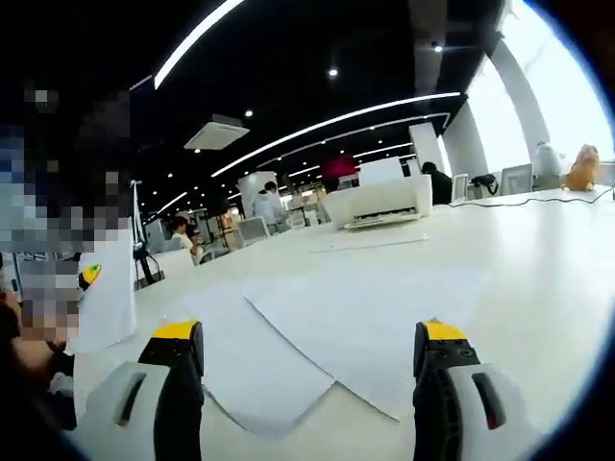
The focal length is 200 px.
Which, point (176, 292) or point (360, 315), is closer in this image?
point (360, 315)

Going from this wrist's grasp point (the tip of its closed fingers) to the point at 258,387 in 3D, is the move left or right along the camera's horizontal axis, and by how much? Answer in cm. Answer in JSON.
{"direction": "left", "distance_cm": 4.6}

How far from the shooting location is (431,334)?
0.080 meters

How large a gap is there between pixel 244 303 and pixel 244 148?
4.751 metres

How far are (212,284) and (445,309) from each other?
424 mm

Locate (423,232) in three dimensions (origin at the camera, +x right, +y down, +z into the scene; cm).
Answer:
(28.0, -0.1, 43.6)

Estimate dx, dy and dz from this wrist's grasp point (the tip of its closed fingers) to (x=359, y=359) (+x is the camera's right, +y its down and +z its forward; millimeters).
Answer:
(27, 37, -3)

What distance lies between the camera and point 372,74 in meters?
2.387

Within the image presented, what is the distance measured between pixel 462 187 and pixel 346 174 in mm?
1910

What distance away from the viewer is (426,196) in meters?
0.606

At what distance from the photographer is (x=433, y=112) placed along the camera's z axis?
371.9 centimetres

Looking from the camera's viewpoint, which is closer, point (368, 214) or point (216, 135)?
point (368, 214)

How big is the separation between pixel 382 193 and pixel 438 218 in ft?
0.722

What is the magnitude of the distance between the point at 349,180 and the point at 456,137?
11.649 feet

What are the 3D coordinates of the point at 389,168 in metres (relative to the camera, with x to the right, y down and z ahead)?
(0.397, -0.315, 0.895)

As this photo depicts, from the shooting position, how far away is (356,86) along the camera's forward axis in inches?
108.67

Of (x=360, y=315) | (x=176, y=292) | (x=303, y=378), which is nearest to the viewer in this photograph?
(x=303, y=378)

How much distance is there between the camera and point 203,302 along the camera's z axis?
303 millimetres

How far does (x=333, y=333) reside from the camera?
0.166 meters

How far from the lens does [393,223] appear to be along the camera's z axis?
66.6cm

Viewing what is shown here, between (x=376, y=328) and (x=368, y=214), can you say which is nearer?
(x=376, y=328)

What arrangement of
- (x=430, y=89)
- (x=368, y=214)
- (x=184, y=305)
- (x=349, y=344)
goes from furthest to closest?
1. (x=430, y=89)
2. (x=368, y=214)
3. (x=184, y=305)
4. (x=349, y=344)

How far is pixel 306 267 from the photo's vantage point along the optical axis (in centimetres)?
39.5

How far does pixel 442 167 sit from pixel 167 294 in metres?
5.746

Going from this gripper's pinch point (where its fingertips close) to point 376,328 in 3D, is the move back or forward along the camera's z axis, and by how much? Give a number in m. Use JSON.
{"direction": "forward", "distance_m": 0.029}

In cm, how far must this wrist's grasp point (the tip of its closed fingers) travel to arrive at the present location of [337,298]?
11.4

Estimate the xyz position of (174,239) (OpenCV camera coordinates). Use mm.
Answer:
(-1838, 88, 2358)
